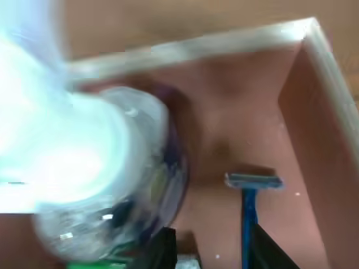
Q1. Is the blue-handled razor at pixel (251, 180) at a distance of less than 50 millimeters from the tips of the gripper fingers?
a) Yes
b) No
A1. b)

